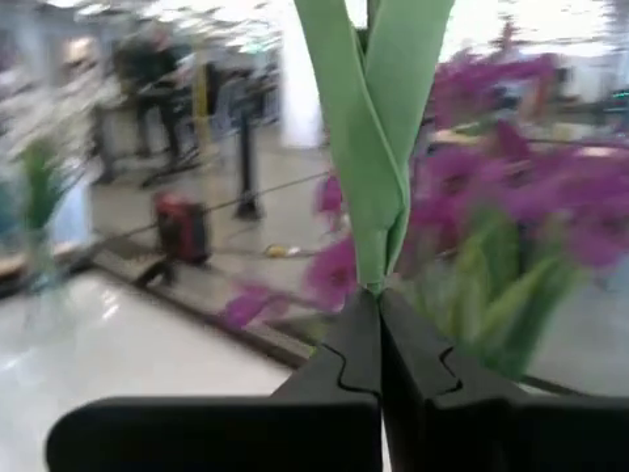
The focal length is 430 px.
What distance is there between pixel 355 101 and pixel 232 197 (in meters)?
3.857

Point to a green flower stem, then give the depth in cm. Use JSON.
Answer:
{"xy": [372, 131], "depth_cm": 10.3}

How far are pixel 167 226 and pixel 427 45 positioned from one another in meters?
3.043

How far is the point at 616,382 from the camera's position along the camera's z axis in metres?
1.732

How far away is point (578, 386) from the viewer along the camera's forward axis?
5.623ft

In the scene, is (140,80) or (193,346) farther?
(140,80)

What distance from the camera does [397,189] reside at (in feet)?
0.352

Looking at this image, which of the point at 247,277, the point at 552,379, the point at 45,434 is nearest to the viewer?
the point at 45,434

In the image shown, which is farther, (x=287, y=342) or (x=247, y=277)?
(x=247, y=277)

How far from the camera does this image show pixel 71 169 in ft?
1.864

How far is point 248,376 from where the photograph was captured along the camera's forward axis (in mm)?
483

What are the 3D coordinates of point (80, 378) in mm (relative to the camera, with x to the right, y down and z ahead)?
(-259, 158, 478)

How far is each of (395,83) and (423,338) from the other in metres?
0.061

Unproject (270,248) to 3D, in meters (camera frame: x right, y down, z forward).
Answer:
(-0.304, 0.088, 2.995)

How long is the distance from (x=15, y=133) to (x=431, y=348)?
60.2 cm

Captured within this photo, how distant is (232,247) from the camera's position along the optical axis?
302.2cm

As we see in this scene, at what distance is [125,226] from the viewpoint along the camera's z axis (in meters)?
3.233

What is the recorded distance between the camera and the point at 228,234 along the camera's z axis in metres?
3.250
